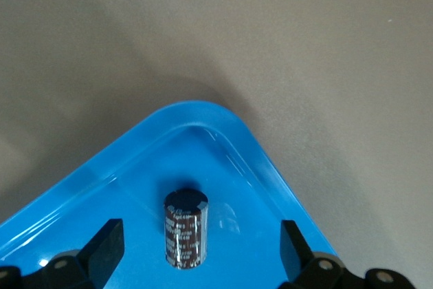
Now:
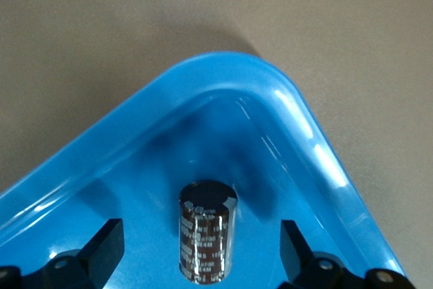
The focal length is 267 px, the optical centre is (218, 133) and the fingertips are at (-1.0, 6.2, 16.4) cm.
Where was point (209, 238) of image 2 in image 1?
[187, 232]
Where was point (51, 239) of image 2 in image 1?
[52, 245]
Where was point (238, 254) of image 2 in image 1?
[212, 245]
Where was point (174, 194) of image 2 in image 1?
[160, 200]
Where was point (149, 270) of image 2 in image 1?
[141, 262]
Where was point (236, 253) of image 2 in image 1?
[210, 245]
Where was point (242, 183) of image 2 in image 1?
[213, 191]
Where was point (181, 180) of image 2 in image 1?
[165, 189]
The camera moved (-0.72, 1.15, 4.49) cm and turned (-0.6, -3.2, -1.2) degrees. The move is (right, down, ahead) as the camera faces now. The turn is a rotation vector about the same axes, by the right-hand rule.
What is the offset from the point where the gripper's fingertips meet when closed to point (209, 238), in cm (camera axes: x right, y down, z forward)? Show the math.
In image 1: (187, 232)
Lens distortion: small
Without the rotation = (187, 232) rotated by (0.6, 3.2, 1.2) degrees = (200, 228)
Disparity in y = 228 - 238 = -10 px
Pixels from centre = 228 - 133 = 95 px
Depth = (focal length · move down - pixels from centre · move ahead) / disparity = (267 · 1.15 - 95 · 4.49) / (-10) = (307.05 - 426.55) / (-10) = -119.5 / (-10) = 11.9 cm
Right of the camera = (x - centre x) · depth / focal length = (209 - 218) · 11.9 / 267 = -0.4 cm
Down from the camera = (y - centre y) · depth / focal length = (238 - 133) · 11.9 / 267 = 4.7 cm
From the fingertips = (right, down, depth) - fingertips = (-0.4, 4.7, 11.9) - (-1.0, 6.2, 16.4) = (0.6, -1.5, -4.5) cm
Between the fingers? no
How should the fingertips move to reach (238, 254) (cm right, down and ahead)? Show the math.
In image 1: (212, 245)
Lens distortion: small
Without the rotation = (212, 245) rotated by (0.6, 3.2, 1.2) degrees = (225, 242)
Disparity in x = 225 - 238 = -13 px
Pixels from centre = 225 - 218 = 7 px
Depth = (focal length · move right - pixels from centre · move ahead) / disparity = (267 · (-0.72) - 7 · 4.49) / (-13) = (-192.24 - 31.43) / (-13) = -223.67 / (-13) = 17.2 cm
Right of the camera = (x - centre x) · depth / focal length = (238 - 218) · 17.2 / 267 = 1.3 cm
Down from the camera = (y - centre y) · depth / focal length = (254 - 133) · 17.2 / 267 = 7.8 cm
From the fingertips = (right, down, depth) - fingertips = (1.3, 7.8, 17.2) - (-1.0, 6.2, 16.4) = (2.3, 1.6, 0.8) cm
Between the fingers? maybe
